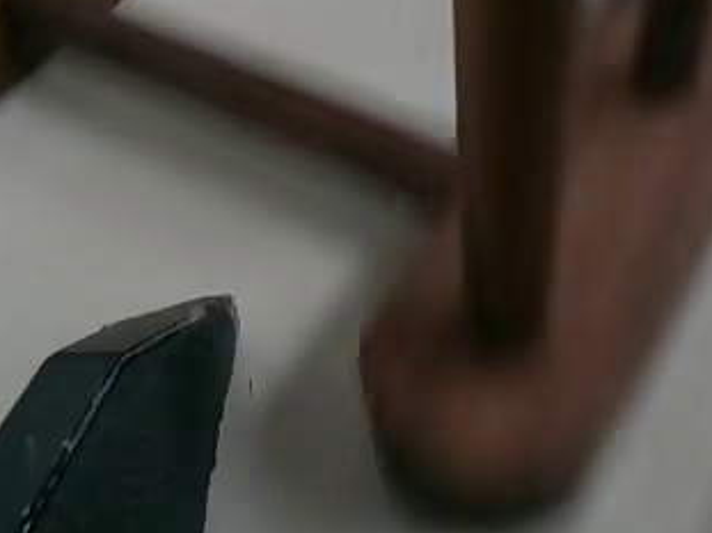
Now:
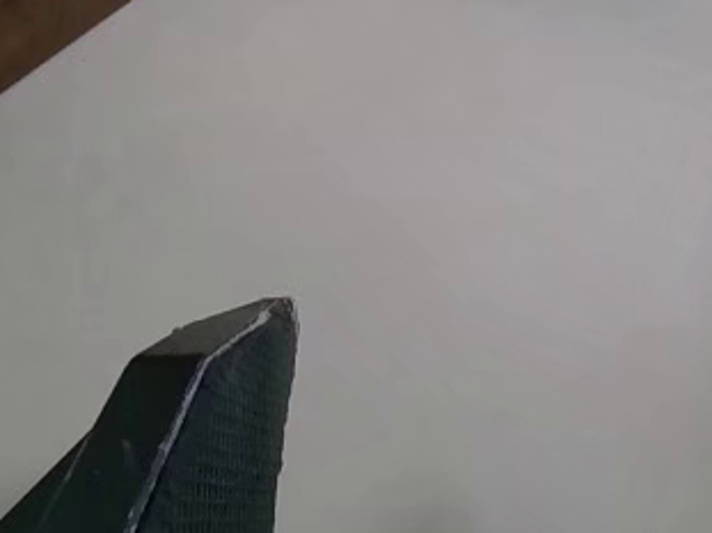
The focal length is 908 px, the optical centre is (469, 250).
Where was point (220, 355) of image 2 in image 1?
on the gripper
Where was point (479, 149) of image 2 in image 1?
out of view
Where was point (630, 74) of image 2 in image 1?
out of view
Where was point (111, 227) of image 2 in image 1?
out of view
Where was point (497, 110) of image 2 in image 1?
out of view
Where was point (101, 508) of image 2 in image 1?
on the gripper
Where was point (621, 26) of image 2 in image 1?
out of view
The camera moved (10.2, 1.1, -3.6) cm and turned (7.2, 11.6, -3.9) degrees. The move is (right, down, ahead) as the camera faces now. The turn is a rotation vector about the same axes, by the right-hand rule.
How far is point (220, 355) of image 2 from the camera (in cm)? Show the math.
In image 1: it moves with the camera, so can't triangulate
Depth: about 8.0 cm
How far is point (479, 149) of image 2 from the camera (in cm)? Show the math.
In image 1: out of view, so can't triangulate
Depth: about 20.0 cm
